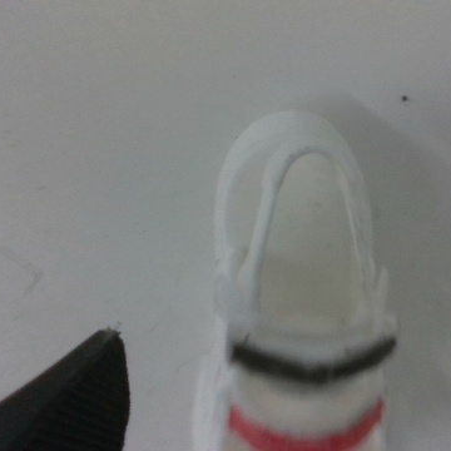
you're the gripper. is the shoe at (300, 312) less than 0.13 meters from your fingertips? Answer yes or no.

Yes.

